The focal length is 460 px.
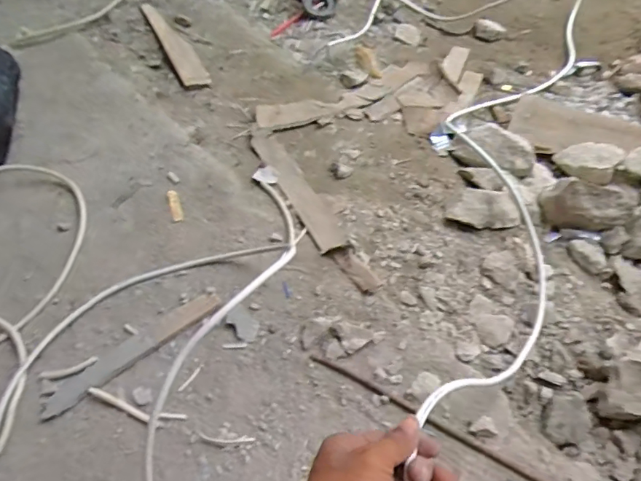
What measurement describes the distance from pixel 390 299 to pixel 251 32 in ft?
2.469

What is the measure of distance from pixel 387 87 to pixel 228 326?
61.2 centimetres

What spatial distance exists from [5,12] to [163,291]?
31.92 inches

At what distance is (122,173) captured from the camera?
31.95 inches

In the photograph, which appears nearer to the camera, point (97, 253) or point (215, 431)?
point (215, 431)

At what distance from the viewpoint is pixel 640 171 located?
786 mm

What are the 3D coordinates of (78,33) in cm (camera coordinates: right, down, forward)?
(-53.8, -46.0, 103.0)

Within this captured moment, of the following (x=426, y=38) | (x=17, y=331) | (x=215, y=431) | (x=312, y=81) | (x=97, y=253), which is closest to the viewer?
(x=215, y=431)

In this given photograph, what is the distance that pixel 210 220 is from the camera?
75.5cm

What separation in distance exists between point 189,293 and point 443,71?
27.20 inches

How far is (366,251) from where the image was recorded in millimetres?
719

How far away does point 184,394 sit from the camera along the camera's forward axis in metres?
0.616

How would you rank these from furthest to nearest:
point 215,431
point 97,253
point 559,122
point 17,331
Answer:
point 559,122, point 97,253, point 17,331, point 215,431

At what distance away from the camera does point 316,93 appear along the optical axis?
3.104 ft

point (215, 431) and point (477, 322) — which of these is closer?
point (215, 431)

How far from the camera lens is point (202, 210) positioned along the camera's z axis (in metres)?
0.765

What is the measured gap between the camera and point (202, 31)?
1.043 metres

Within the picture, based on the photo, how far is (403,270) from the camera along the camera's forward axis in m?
0.709

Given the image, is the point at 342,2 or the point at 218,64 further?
the point at 342,2

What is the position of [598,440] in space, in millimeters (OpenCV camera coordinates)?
(369, 265, 615)

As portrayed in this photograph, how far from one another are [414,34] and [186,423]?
37.53 inches

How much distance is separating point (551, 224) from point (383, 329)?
0.364m

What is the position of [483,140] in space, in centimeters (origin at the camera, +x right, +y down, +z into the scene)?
(29.5, -18.1, 84.0)
